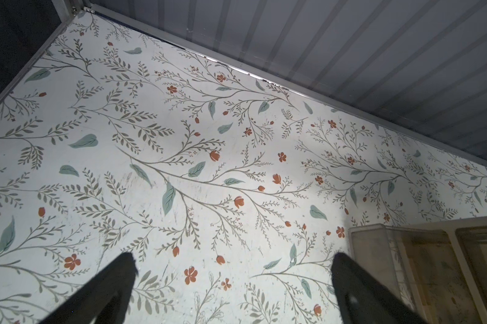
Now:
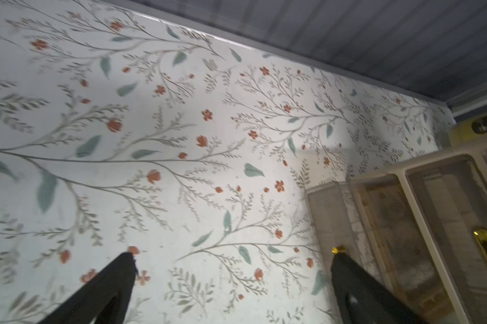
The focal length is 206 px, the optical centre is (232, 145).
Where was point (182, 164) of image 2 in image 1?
[260, 195]
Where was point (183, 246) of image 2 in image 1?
[256, 265]
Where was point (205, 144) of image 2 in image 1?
[279, 182]
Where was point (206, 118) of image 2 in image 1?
[281, 160]
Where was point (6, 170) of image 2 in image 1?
[146, 178]
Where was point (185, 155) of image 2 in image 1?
[263, 188]
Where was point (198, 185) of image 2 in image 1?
[271, 216]
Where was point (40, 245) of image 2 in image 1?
[161, 238]
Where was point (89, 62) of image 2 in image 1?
[201, 105]
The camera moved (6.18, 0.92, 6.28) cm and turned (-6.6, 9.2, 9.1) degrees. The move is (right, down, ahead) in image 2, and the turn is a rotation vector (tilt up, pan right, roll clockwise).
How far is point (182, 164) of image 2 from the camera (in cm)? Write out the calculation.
In image 1: (260, 195)
Lens distortion: small
With the camera's turn undone = (260, 195) rotated by (6.6, -9.2, -9.1) degrees = (232, 168)
Shift in x = 232 − 182 = 50 px
Pixels from centre = 232 − 232 = 0 px
Depth = (focal length × move right − pixels from centre × move ahead) ÷ shift = (206 × 6.18 − 0 × 6.28) ÷ 50 = (1273.08 − 0) ÷ 50 = 1273.08 ÷ 50 = 25.5 cm
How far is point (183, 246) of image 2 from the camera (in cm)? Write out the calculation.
In image 1: (256, 265)
Lens distortion: small, but non-square pixels can throw off triangulation
Depth by eye ≈ 22.5 cm
